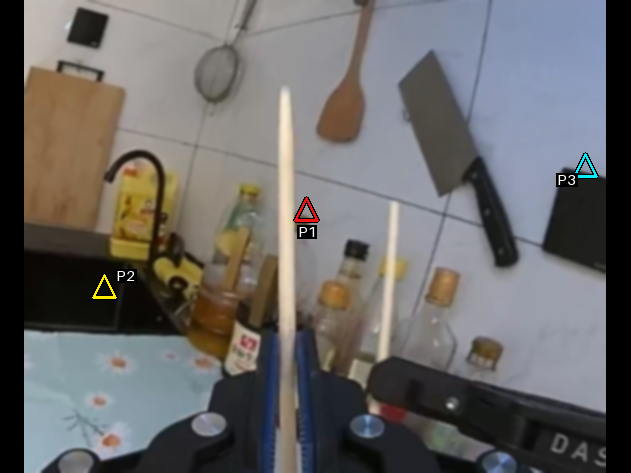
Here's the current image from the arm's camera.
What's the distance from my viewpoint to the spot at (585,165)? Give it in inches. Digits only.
14.5
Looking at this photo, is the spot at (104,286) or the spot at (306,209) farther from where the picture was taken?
spot at (104,286)
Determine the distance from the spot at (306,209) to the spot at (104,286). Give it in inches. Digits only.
23.0
